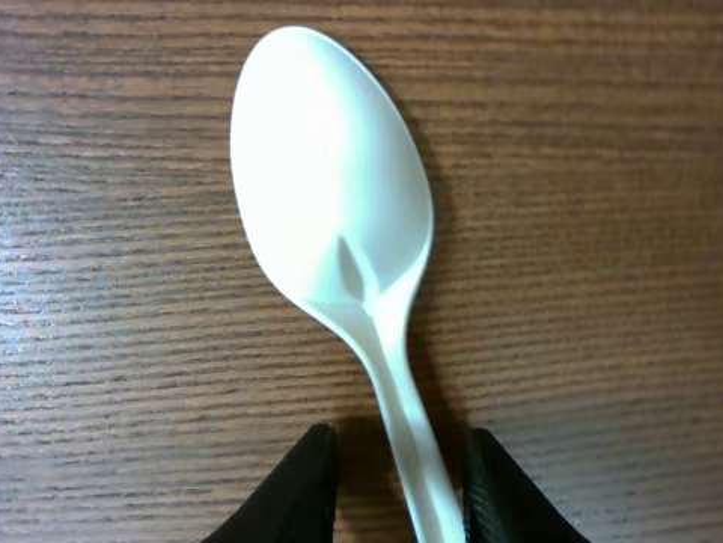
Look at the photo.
How far into the scene is pixel 564,116, counting from the camera? Answer in a sentence. Pixel 564,116 is at a depth of 10.0 cm.
What's the range from the camera to pixel 463,347? Answer in a sentence. Pixel 463,347 is at a depth of 10.1 cm.
Please determine how far apart pixel 561,62 and pixel 341,145 are. Answer in a sentence. The real-world distance between pixel 561,62 and pixel 341,145 is approximately 5.2 cm.
Quick sanity check: pixel 341,145 more than 19 cm out from the camera? No.
Tell me the distance from the viewpoint to pixel 553,127. Answer in a sentence. Pixel 553,127 is at a depth of 10.1 cm.
Check whether the distance from the camera to pixel 164,148 exceeds 20 cm. No.
